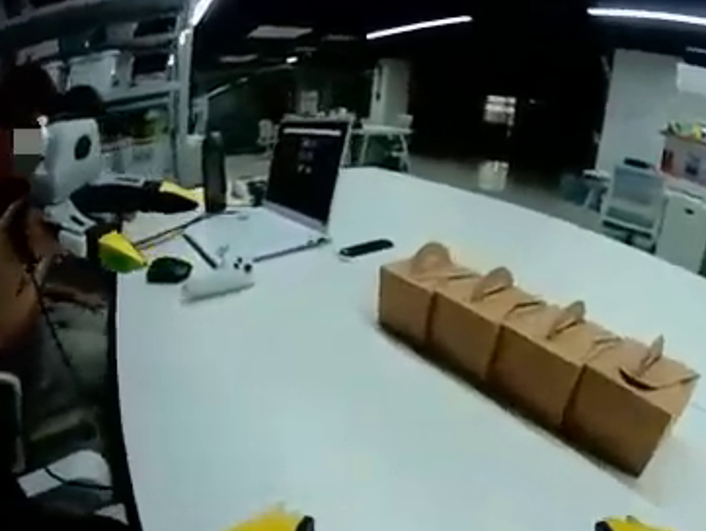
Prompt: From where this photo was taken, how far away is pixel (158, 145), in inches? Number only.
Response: 84.4

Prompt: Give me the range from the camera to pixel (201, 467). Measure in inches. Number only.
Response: 13.0

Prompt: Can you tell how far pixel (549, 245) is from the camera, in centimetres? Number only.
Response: 90.7

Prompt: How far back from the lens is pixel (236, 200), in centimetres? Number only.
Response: 137.3

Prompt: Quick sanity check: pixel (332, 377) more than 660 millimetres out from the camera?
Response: No

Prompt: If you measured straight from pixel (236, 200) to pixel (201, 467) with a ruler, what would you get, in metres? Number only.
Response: 1.148

